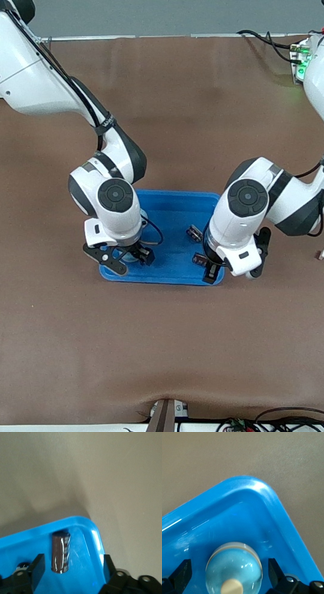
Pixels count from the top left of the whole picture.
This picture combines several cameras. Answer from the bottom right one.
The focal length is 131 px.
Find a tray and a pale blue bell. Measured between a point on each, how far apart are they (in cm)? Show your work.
Tray: pixel (271, 499), depth ≈ 12.1 cm
Pale blue bell: pixel (233, 567), depth ≈ 12.1 cm
Offset in the image plane ≈ 7.2 cm
Depth offset = 12.1 − 12.1 = 0.0 cm
Straight-line distance = √(offset in the image plane² + depth offset²) = √(7.2² + 0.0²) = 7.2 cm
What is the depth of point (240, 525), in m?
0.151
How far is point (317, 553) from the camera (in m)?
0.156
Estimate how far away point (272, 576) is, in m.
0.129
